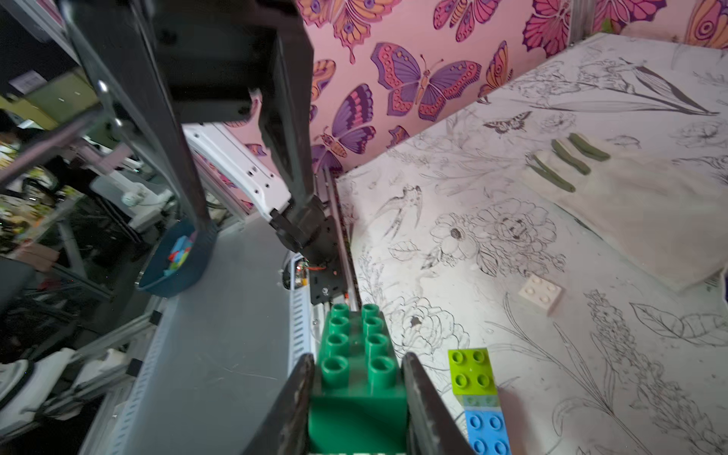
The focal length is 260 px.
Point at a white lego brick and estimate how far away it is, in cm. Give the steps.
Location: (539, 291)
Edges: (534, 304), (547, 280)
Size in pixels = sqrt((547 - 534)^2 + (304 - 280)^2) = 27 px
Actual size ≈ 3.3 cm
Depth = focal length * actual size / size in pixels = 260 * 3.3 / 27 = 31.8 cm
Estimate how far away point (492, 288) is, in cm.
34.8
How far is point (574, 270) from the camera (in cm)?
31.9
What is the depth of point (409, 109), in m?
0.699
